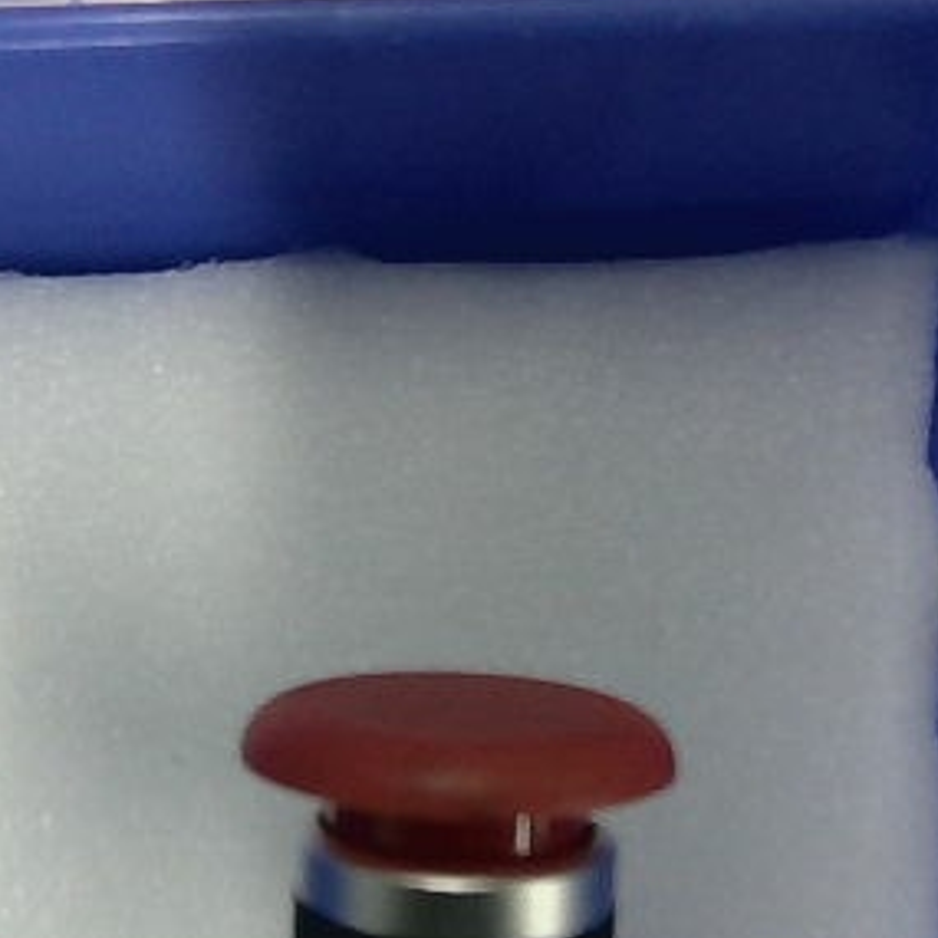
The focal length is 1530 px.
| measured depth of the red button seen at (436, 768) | 0.14 m. |
